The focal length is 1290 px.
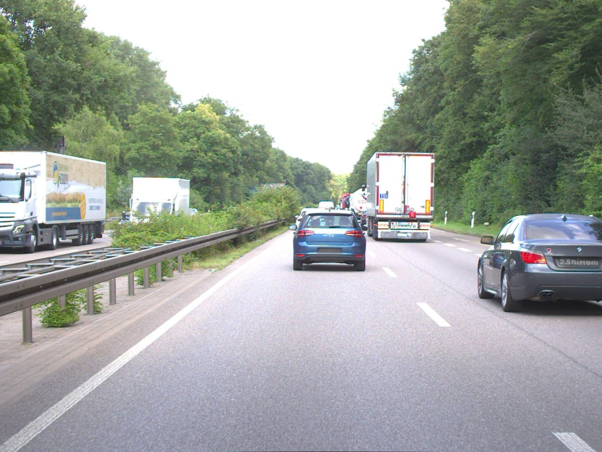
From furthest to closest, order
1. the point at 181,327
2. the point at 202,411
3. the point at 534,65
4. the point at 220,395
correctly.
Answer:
1. the point at 534,65
2. the point at 181,327
3. the point at 220,395
4. the point at 202,411

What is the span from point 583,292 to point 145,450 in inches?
400

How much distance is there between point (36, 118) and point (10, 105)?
351 centimetres

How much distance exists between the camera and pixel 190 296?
845 inches

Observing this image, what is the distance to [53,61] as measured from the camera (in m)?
76.3

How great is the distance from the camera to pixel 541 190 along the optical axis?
2681 inches

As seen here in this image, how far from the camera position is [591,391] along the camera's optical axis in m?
10.8

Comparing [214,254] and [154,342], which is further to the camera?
[214,254]

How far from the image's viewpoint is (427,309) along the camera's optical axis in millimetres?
19424

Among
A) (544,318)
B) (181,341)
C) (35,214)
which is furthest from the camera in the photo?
(35,214)

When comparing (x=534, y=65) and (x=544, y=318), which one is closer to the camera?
(x=544, y=318)

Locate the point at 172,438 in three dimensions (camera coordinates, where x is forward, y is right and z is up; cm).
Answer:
(859, -85, -140)

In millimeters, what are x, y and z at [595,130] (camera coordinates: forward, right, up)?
(53870, 12348, 3988)

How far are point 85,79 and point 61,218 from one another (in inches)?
1088

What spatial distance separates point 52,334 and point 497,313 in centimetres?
650

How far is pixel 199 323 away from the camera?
660 inches

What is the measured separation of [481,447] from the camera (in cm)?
824

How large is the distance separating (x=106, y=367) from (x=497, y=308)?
348 inches

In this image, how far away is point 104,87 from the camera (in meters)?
79.7

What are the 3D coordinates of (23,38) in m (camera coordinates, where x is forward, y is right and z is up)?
(69.88, -15.00, 10.02)

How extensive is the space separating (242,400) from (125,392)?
41.6 inches

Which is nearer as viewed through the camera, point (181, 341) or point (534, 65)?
point (181, 341)

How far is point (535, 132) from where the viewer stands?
75.6 meters
